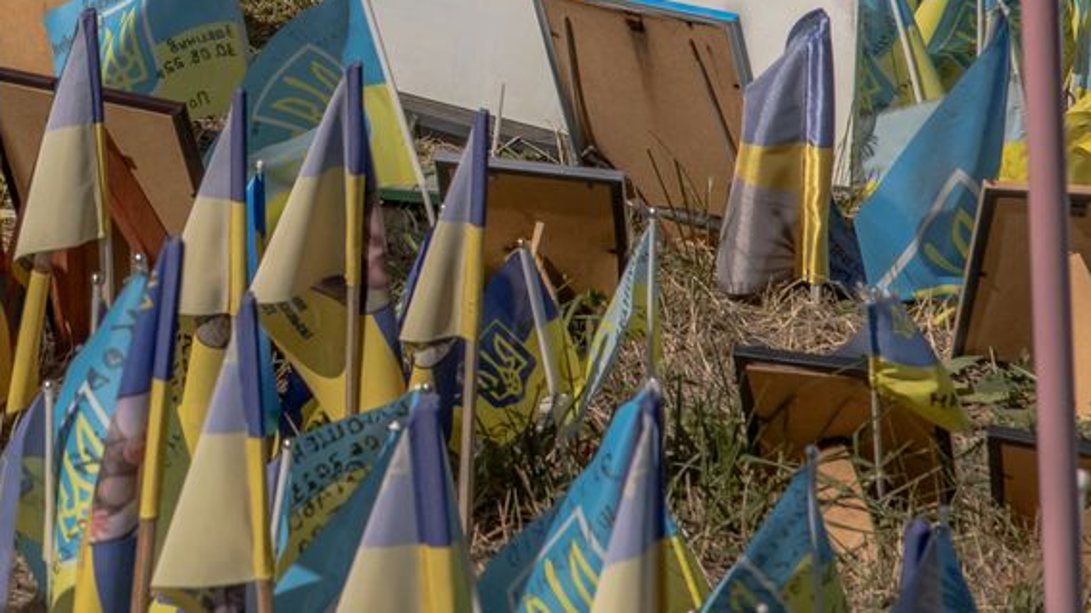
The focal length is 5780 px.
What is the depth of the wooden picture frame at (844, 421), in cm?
525.8
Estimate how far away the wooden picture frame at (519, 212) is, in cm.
589.5
